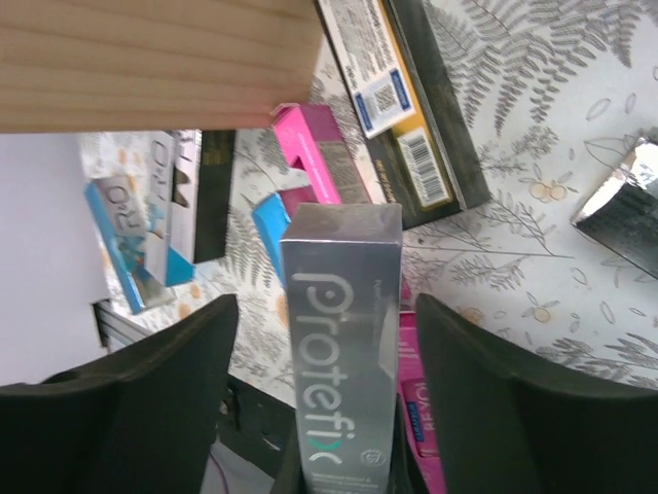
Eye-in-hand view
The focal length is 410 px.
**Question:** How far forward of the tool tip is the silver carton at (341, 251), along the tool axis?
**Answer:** Approx. 0.8 cm.

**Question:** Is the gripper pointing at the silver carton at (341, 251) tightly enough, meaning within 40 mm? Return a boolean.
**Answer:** True

